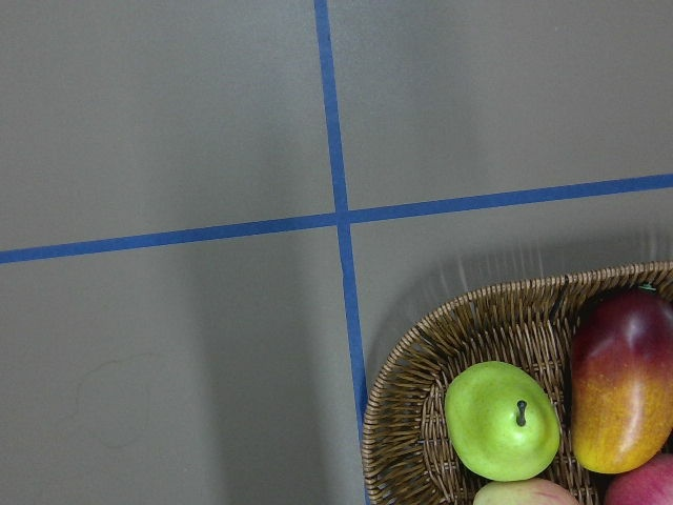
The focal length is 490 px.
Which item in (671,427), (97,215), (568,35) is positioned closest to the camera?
(671,427)

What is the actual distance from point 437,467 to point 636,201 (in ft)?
0.805

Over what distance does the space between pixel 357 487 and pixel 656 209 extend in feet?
1.009

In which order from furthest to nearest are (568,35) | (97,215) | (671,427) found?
(97,215), (568,35), (671,427)

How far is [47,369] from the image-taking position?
1.293 feet

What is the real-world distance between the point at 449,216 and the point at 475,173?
38 millimetres

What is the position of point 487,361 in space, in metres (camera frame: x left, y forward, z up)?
(-0.112, 0.359, -0.082)

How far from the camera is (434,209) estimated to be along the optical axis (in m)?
0.370

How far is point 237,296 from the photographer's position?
0.382 meters

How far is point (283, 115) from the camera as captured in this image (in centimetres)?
37.9

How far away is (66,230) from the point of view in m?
0.393

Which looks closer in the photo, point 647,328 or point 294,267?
point 647,328

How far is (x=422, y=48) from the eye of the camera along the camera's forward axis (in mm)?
370

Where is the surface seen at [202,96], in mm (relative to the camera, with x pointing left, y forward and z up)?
(106, 384, 122)

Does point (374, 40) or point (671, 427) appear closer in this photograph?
point (671, 427)

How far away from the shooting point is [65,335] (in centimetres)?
39.3

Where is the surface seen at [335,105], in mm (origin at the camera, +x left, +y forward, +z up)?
(1, 375, 112)

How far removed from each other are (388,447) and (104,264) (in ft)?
0.860

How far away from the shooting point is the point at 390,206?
372 millimetres

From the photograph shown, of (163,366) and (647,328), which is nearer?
(647,328)

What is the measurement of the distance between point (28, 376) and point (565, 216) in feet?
1.452

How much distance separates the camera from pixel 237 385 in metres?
0.382

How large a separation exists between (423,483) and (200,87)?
34.7 centimetres
